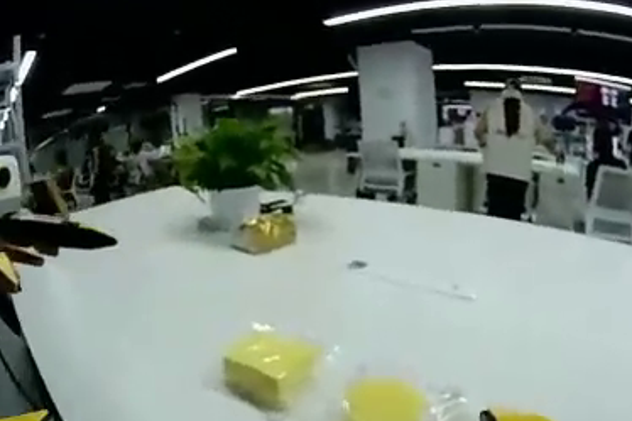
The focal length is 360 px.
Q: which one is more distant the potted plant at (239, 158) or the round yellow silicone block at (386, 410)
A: The potted plant.
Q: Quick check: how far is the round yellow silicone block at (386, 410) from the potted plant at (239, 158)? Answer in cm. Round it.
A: Around 78 cm.
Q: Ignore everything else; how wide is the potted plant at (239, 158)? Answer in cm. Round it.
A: Around 31 cm.
